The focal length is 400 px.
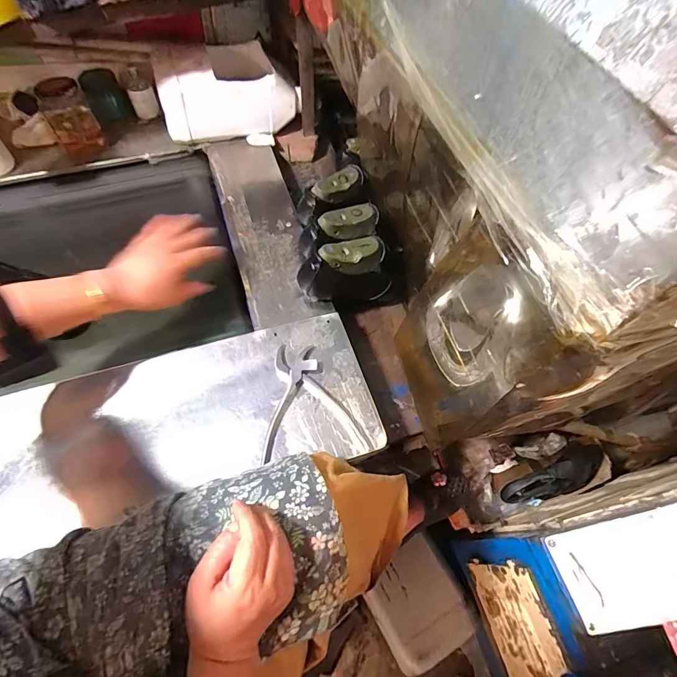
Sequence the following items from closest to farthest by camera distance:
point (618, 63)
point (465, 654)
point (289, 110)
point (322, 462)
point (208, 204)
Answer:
point (618, 63) < point (322, 462) < point (208, 204) < point (289, 110) < point (465, 654)

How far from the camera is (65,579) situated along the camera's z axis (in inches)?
15.14

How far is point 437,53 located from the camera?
0.400 meters

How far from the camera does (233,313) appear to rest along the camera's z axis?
65.1 centimetres

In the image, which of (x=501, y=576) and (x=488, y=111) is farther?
(x=501, y=576)

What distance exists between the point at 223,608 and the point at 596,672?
601mm

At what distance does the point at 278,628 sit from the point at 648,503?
1.735ft

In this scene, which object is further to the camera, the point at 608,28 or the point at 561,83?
the point at 561,83

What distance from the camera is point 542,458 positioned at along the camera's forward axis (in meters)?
0.905

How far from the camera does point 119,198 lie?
0.776 meters

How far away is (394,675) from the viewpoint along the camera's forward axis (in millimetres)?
1056

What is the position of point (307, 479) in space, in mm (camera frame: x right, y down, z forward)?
(-32, 144, 410)

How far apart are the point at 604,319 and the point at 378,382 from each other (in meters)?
0.411

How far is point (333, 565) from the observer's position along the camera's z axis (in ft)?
1.312

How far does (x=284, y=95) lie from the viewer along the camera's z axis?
85.5cm

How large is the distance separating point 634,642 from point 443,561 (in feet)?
1.535

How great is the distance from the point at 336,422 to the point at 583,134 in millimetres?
413

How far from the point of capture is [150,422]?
1.767 ft

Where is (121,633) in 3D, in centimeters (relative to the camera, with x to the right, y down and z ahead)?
(-19.6, 26.6, 36.0)

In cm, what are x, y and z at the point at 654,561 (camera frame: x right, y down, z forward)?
(42.3, 29.8, 53.4)

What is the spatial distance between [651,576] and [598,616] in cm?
9.1

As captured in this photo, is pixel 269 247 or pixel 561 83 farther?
pixel 269 247

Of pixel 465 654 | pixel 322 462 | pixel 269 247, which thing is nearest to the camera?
pixel 322 462
